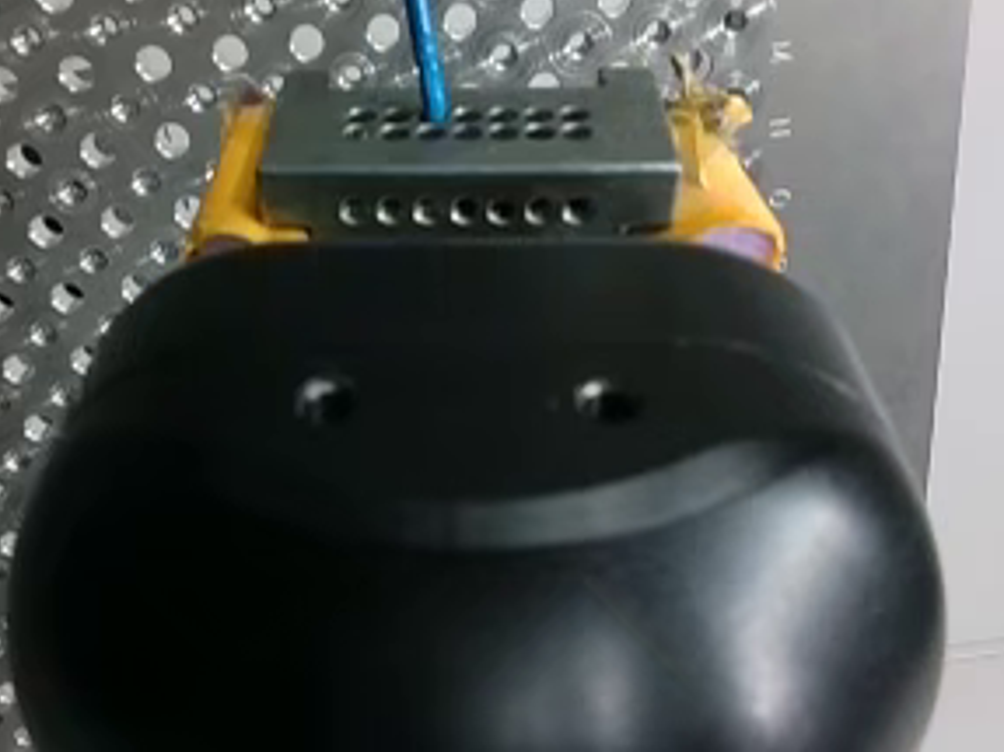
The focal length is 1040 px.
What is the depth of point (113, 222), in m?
0.294
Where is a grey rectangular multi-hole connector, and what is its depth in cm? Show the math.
Pixel: (547, 162)
Opposite edges: (263, 156), (673, 151)
Size in the image = √((673 − 263)² + (156 − 151)²) = 410 px
Real size ≈ 4.9 cm
Depth = focal length × real size / size in the image = 1040 × 4.9 / 410 = 12.4 cm
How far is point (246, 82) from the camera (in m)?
0.277
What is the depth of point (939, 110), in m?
0.288
